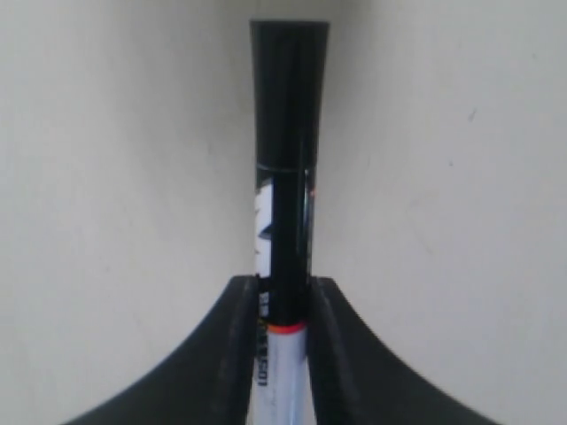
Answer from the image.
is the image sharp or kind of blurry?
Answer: It's somewhat blurry, with soft edges and little fine detail.
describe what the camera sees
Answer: A black-and-white marker with a red-orange ring is upright in the view between two dark gripper fingers, against a plain pale grey surface.
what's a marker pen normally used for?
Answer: It's used for writing or drawing.
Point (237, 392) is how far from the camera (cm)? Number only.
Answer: 7.7
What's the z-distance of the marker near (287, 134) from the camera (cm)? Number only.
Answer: 9.2
